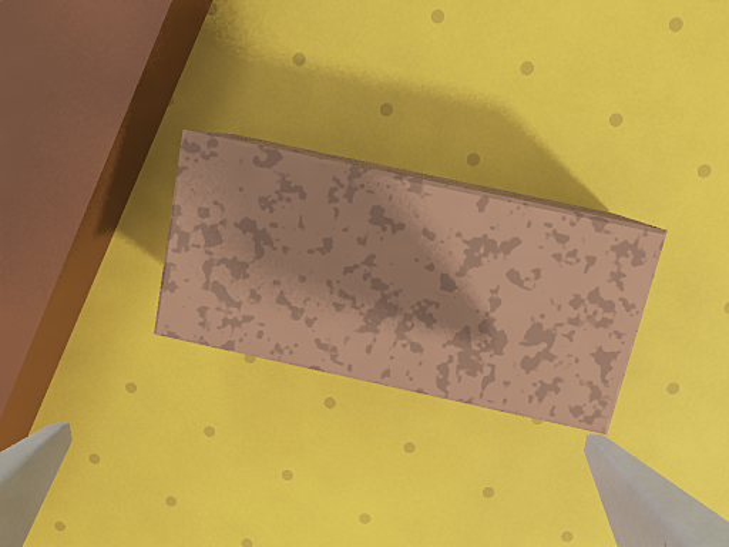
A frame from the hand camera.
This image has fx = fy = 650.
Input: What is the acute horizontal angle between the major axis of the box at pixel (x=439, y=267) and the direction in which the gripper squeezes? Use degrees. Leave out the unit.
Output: 10
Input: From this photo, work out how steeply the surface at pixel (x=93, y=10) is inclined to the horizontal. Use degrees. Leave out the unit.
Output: 0
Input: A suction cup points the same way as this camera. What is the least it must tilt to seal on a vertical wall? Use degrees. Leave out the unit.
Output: 78
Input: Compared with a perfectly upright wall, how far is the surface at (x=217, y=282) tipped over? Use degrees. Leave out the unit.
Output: 90
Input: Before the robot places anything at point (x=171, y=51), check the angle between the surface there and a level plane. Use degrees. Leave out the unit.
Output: 90
